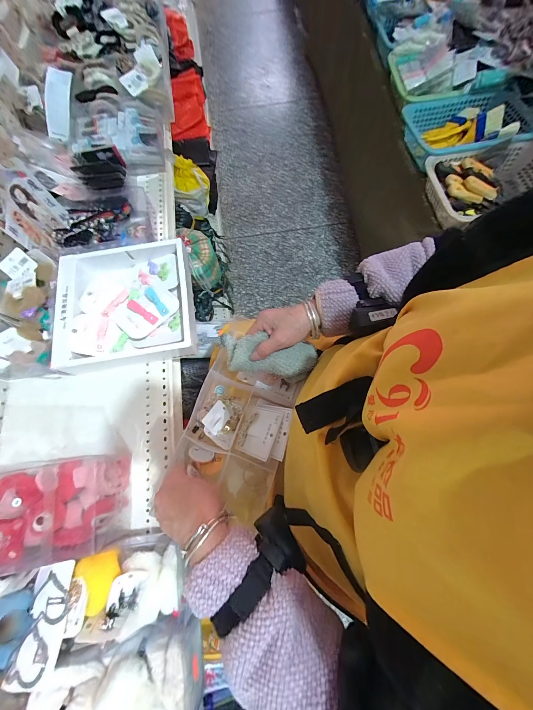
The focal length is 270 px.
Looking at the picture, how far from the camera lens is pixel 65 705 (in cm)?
30.8

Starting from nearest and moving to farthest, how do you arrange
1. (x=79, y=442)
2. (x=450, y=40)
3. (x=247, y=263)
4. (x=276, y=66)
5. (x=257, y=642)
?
(x=257, y=642) < (x=79, y=442) < (x=450, y=40) < (x=247, y=263) < (x=276, y=66)

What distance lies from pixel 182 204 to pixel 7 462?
0.83 meters

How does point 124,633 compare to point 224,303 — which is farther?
point 224,303

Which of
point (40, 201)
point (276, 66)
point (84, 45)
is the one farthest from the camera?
point (276, 66)

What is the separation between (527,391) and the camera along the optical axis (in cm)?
12.3

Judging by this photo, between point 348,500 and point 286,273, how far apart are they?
1.11 m

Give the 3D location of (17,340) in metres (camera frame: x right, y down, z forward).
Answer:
(-0.417, -0.024, 0.459)

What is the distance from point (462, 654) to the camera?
137 millimetres

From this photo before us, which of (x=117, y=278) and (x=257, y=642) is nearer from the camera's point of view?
(x=257, y=642)

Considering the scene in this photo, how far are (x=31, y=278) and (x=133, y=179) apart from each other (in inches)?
12.66

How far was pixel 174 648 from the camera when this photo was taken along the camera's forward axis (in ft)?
1.08

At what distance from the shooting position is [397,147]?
80.7cm

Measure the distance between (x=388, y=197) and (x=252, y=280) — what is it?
60.5cm

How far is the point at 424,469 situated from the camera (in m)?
0.15

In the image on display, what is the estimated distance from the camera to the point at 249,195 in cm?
138.2

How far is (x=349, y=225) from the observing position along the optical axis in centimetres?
130.7

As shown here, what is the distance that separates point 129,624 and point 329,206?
1.52 meters

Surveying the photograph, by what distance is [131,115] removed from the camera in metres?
0.63

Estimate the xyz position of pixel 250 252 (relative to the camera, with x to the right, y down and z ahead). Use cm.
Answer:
(-7.7, -47.9, 128.5)

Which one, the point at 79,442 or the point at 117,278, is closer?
the point at 79,442

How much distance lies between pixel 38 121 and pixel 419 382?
3.027 feet

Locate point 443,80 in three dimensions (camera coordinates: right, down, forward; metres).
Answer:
(0.484, -0.752, 0.750)
